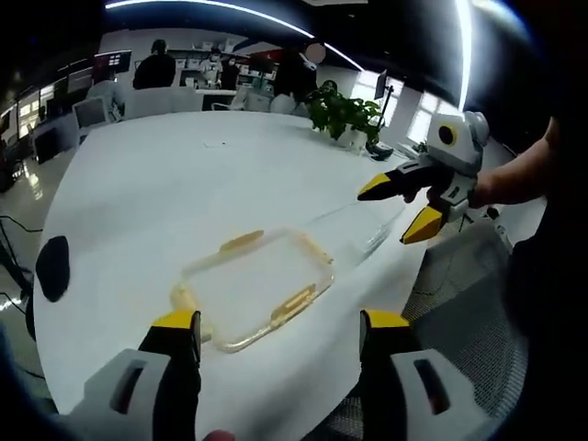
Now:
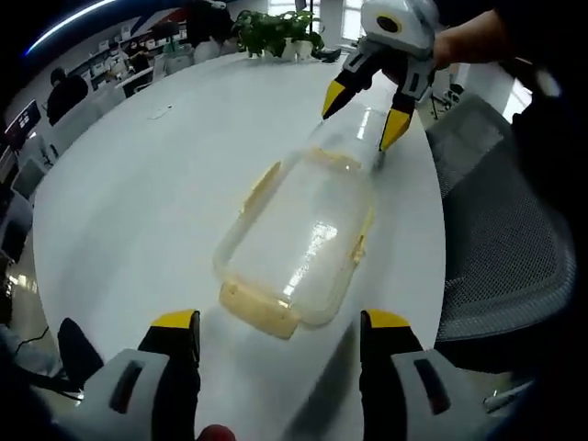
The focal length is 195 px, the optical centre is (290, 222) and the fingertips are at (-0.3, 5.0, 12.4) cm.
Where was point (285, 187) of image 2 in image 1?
[260, 252]
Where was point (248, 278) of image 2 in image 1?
[194, 292]
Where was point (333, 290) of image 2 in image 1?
[245, 335]
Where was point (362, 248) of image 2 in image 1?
[286, 318]
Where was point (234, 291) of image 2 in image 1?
[181, 293]
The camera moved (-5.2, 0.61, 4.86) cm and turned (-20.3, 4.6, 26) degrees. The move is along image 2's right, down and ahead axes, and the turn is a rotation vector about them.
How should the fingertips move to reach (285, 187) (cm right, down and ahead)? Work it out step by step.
Same point in image 1: (260, 252)
Lens distortion: small
With the camera's turn undone = (260, 252) rotated by (20.3, -4.6, -26) degrees = (245, 198)
Shift in x = 245 − 285 = -40 px
Pixels from centre = 245 − 290 = -45 px
Depth = (focal length × move right − pixels from centre × move ahead) ÷ shift = (195 × (-5.2) − (-45) × 4.86) ÷ (-40) = (-1014 − (-218.7)) ÷ (-40) = -795.3 ÷ (-40) = 19.9 cm
Right of the camera = (x − centre x) × depth ÷ focal length = (285 − 290) × 19.9 ÷ 195 = -0.5 cm
Down from the camera = (y − centre y) × depth ÷ focal length = (187 − 222) × 19.9 ÷ 195 = -3.6 cm
Offset = (right, down, depth) − fingertips = (-0.5, -3.6, 19.9) − (-0.3, 5.0, 12.4) = (-0.2, -8.6, 7.5) cm
Between the fingers? no
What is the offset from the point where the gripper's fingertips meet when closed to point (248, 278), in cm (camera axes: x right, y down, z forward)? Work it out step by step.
Same point in image 1: (194, 292)
Lens distortion: too large to triangulate
Depth ≈ 14.7 cm
Right of the camera ≈ -3.3 cm
Down from the camera ≈ 4.5 cm
Offset = (right, down, depth) − fingertips = (-3.3, 4.5, 14.7) − (-0.3, 5.0, 12.4) = (-3.0, -0.5, 2.3) cm
Between the fingers? no
